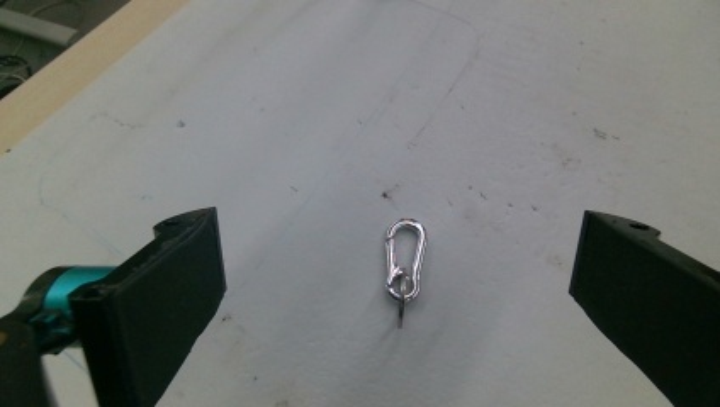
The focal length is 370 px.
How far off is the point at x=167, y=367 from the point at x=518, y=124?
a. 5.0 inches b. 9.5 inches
b.
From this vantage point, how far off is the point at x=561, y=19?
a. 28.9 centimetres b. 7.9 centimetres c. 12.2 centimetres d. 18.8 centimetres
a.
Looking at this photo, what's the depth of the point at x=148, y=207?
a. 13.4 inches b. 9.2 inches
b.
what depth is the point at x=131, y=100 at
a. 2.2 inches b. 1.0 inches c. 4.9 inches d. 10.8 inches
d.
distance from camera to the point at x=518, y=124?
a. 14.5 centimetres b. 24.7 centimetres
b.
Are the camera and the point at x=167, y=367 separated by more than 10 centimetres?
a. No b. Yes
a.
